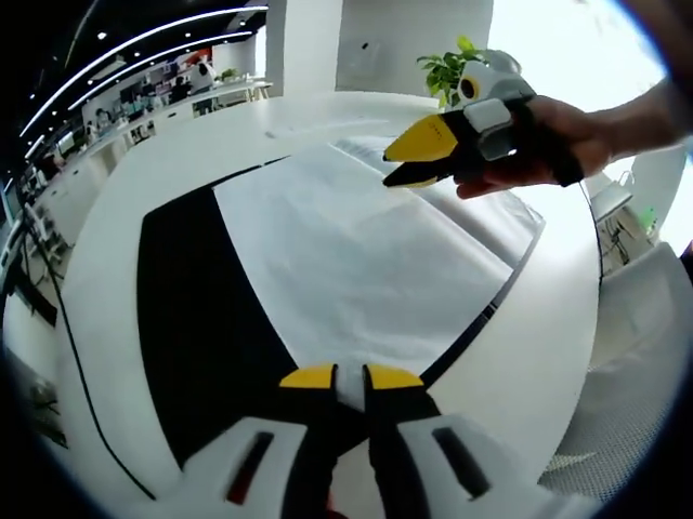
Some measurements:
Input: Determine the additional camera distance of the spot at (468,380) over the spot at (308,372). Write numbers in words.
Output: two centimetres
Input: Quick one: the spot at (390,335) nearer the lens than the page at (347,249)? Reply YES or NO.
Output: YES
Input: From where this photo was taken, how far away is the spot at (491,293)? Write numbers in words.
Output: sixteen centimetres
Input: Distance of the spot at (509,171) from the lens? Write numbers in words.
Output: fourteen centimetres
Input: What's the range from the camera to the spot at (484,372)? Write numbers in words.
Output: twelve centimetres
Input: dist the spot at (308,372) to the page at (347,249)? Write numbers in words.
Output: eleven centimetres
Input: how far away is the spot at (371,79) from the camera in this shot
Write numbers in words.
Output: two hundred forty-two centimetres
